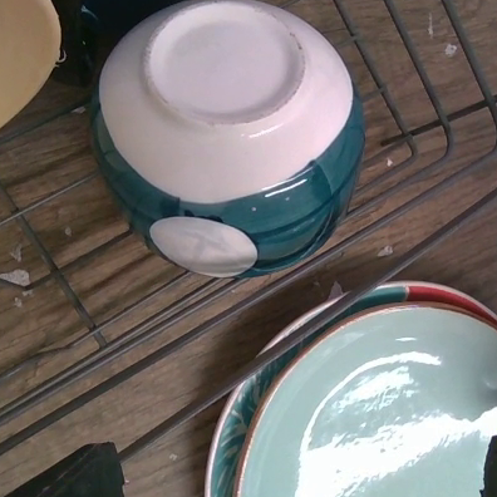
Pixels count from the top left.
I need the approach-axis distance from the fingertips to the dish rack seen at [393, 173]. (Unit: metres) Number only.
0.222

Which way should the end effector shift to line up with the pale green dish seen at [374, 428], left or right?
right

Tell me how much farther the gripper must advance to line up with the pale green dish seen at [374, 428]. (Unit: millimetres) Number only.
143

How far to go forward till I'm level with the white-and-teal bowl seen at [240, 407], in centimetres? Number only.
12.2

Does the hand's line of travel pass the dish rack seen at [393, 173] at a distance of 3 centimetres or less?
Nope.

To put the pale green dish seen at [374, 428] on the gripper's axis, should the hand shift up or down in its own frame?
down

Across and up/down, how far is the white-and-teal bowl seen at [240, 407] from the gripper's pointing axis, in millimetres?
30 left, 81 down

